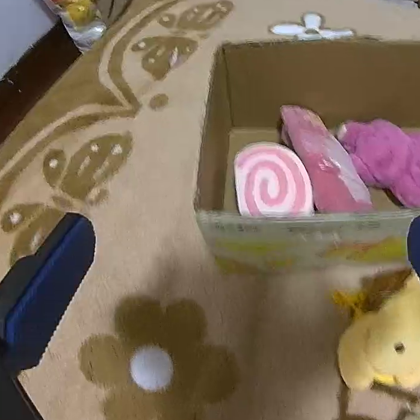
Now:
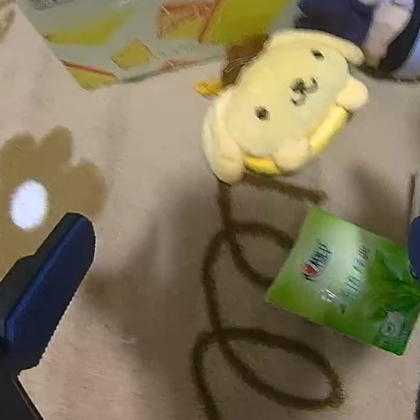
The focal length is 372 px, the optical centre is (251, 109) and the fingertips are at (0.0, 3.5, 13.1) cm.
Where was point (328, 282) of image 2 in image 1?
out of view
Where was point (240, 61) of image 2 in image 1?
[384, 293]
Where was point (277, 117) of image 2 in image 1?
[409, 351]
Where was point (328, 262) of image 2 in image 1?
out of view
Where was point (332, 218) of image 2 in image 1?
out of view
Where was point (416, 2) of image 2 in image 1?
out of view
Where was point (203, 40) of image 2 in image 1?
[350, 258]
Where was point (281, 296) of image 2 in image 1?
out of view
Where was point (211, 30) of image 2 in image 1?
[361, 254]
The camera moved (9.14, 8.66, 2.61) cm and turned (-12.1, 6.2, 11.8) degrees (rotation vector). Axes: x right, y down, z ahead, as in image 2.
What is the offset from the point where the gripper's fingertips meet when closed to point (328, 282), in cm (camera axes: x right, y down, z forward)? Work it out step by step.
Match in image 1: out of view, so can't triangulate
Depth ≈ 15.6 cm
Right of the camera ≈ 3.5 cm
Down from the camera ≈ 8.0 cm
From the fingertips = (right, down, depth) - fingertips = (3.5, 8.0, 15.6) - (0.0, 3.5, 13.1) = (3.5, 4.5, 2.5) cm
Would closing now pinch that exact spot? no
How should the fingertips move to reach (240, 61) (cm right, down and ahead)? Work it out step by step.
Match in image 1: (384, 293)
Lens distortion: too large to triangulate
Depth ≈ 22.3 cm
Right of the camera = (x - centre x) · depth / focal length = (240 - 251) · 22.3 / 372 = -0.7 cm
Down from the camera = (y - centre y) · depth / focal length = (61 - 109) · 22.3 / 372 = -2.9 cm
From the fingertips = (right, down, depth) - fingertips = (-0.7, -2.9, 22.3) - (0.0, 3.5, 13.1) = (-0.7, -6.4, 9.2) cm
Would closing now pinch that exact spot? no
